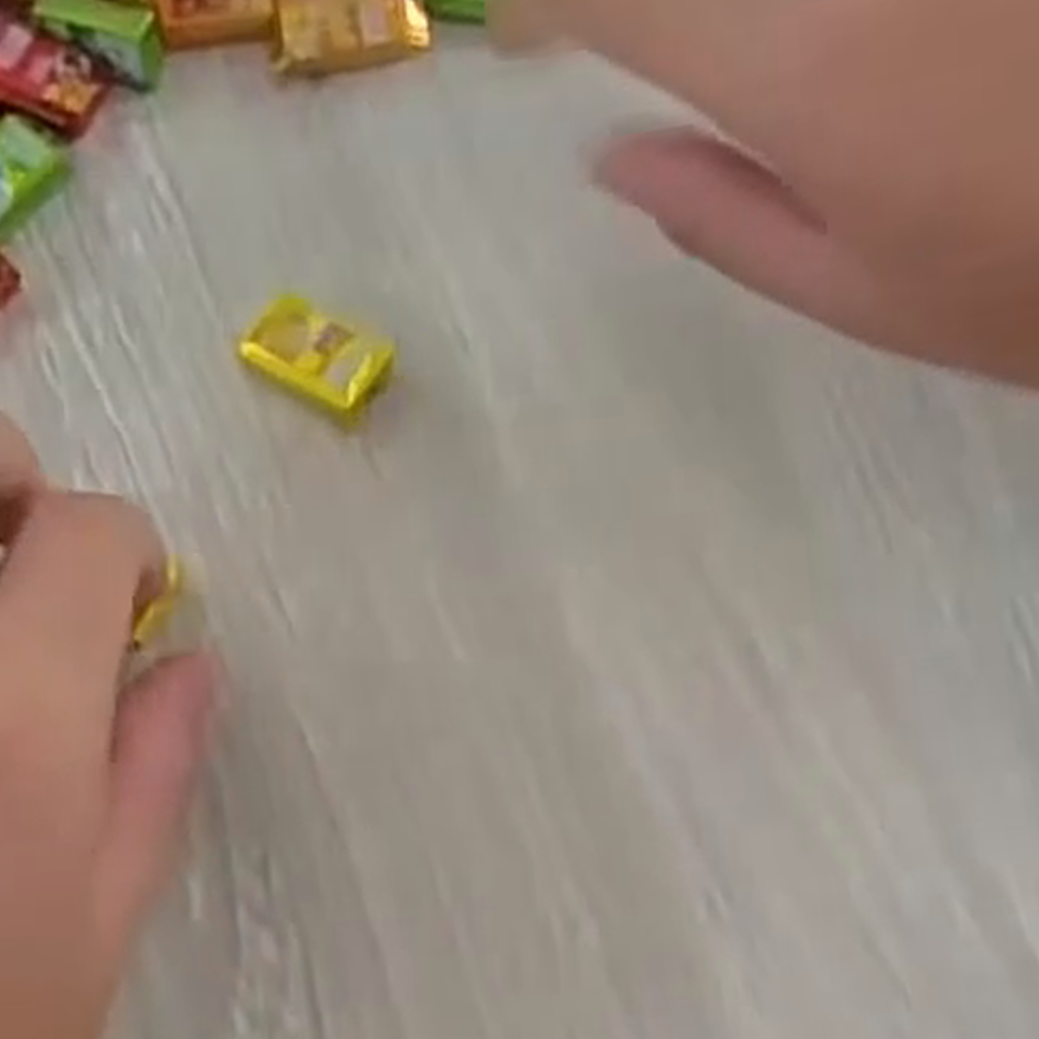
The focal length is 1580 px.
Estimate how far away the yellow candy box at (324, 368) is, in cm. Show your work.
Edges: (252, 321), (381, 392)
Real size ~ 2.9 cm
Size in pixels = sqrt((381 - 252)**2 + (392 - 321)**2) = 147 px
Distance from the camera = focal length * real size / size in pixels = 1580 * 2.9 / 147 = 31.2 cm
